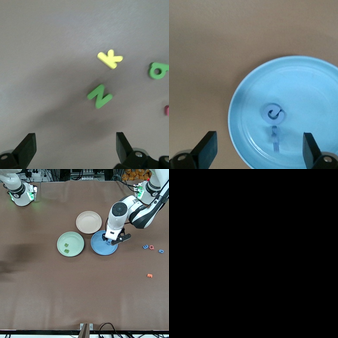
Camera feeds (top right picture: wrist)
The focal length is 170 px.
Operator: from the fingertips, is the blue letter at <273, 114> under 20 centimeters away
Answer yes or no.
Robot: Yes.
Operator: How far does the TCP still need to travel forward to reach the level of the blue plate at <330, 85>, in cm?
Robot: 8.2
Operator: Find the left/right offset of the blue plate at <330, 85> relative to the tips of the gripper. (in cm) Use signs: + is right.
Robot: +9.5
